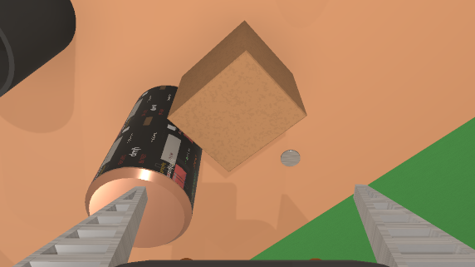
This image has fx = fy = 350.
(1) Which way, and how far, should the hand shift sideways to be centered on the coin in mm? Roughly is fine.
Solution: Right by 44 mm
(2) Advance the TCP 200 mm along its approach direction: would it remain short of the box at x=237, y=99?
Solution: No
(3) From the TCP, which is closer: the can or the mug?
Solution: The can
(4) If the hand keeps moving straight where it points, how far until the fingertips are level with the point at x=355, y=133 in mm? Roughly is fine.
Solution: Roughly 167 mm
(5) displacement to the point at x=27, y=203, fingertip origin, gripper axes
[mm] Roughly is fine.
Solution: Left by 232 mm, down by 156 mm and forward by 166 mm
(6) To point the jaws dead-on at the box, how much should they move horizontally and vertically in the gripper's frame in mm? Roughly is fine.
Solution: Left by 7 mm and up by 4 mm
